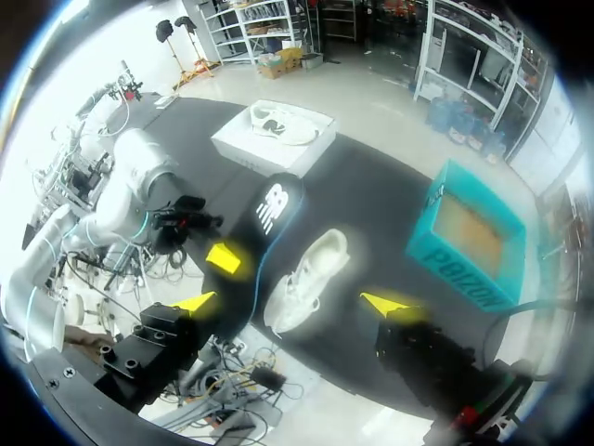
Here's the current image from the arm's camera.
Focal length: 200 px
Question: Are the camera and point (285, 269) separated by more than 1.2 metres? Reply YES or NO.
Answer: NO.

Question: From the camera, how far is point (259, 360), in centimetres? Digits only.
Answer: 95.4

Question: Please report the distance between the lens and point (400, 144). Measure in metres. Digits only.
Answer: 1.595

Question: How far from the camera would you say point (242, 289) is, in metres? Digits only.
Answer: 0.233

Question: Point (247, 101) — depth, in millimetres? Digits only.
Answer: 2292

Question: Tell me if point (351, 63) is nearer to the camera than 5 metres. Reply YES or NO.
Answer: YES.

